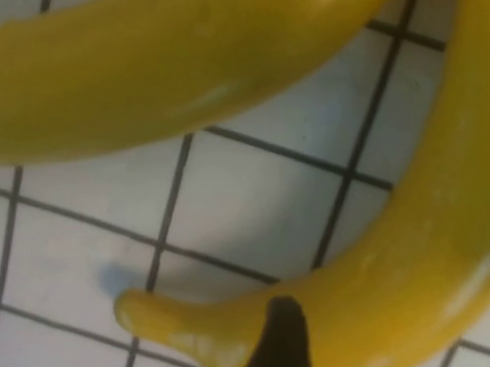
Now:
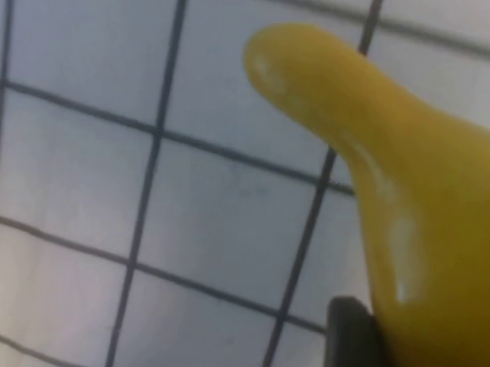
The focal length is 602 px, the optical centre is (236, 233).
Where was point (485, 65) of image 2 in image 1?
out of view
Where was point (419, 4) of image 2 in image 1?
out of view
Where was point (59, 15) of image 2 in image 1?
out of view
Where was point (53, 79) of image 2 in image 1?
out of view
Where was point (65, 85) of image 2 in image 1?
out of view
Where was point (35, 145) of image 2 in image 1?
out of view
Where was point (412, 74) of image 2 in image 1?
out of view
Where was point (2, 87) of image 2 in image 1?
out of view
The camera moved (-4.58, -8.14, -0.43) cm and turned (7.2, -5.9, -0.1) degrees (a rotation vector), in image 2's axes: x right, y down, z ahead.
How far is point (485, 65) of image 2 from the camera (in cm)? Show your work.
Same point in image 1: out of view, so can't triangulate
Depth ≈ 15.9 cm
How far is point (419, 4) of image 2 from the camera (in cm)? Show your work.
Same point in image 1: out of view, so can't triangulate
Depth ≈ 15.9 cm
